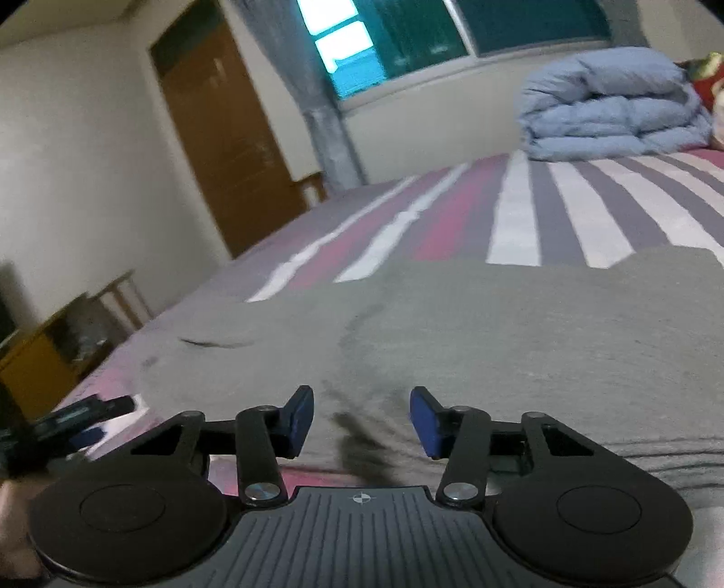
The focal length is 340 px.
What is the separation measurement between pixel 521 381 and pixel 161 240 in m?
2.441

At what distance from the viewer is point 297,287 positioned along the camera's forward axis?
1.122 ft

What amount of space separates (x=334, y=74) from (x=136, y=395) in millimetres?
1845

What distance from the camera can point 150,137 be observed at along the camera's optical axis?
5.920ft

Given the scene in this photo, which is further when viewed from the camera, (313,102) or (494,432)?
(313,102)

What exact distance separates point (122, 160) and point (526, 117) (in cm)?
233.1

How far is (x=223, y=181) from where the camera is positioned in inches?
79.76

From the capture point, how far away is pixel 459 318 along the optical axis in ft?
0.639

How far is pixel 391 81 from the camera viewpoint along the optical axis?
141.5 centimetres

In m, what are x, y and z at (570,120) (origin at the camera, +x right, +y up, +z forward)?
(0.465, 0.435, 0.569)

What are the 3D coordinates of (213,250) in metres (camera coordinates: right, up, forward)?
(-1.174, 0.465, 2.368)

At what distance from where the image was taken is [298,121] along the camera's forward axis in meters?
1.650

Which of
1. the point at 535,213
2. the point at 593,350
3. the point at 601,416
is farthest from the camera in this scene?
the point at 535,213

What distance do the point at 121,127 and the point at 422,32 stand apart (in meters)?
1.997

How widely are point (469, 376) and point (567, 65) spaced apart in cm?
80.3

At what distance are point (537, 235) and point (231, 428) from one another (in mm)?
269

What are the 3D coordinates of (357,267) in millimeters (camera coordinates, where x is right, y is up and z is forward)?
(-9, 43, 332)

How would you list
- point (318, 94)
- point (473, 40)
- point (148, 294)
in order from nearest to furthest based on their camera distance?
point (473, 40) → point (318, 94) → point (148, 294)

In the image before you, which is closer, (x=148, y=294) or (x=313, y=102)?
(x=313, y=102)

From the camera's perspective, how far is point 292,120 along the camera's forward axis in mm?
1654

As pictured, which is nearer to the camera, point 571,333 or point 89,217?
point 571,333

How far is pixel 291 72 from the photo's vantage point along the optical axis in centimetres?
141.5

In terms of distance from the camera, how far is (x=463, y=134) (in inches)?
56.63
